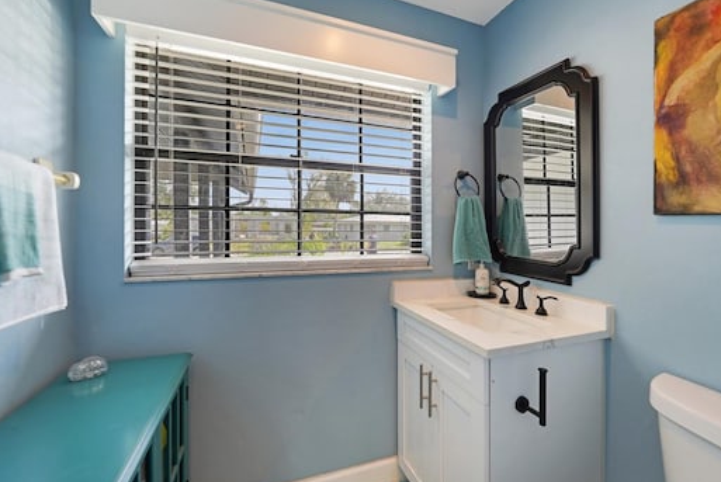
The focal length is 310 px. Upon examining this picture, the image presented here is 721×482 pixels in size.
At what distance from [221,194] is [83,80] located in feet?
1.98

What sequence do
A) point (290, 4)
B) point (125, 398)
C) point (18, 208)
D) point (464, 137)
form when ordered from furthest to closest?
point (464, 137) > point (290, 4) > point (125, 398) > point (18, 208)

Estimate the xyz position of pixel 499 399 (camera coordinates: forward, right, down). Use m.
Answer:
(0.98, 0.45, 0.50)

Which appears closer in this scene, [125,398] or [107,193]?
[125,398]

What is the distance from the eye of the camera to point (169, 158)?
4.20ft

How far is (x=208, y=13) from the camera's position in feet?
3.84

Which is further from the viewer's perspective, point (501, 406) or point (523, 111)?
point (523, 111)

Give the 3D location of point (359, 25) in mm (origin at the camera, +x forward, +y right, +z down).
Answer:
(1346, -1, -978)

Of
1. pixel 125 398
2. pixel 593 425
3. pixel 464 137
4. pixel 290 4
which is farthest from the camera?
pixel 464 137

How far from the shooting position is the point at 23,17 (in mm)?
879

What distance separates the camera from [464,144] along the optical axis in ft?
5.40

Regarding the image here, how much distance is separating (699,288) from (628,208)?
0.31m

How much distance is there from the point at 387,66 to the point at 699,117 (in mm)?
1128

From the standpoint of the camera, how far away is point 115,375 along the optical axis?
1080 mm

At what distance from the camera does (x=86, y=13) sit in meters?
1.13

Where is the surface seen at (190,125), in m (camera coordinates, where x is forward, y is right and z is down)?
(1.30, -0.71, -0.49)

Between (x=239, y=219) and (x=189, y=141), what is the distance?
38 cm

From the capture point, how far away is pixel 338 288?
1.46 metres

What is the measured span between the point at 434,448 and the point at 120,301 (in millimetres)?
1350

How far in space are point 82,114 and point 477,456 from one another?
1821mm

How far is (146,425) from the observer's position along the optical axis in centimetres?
81

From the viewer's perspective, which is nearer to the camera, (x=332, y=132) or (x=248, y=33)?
(x=248, y=33)

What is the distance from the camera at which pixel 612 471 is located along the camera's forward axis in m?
1.13
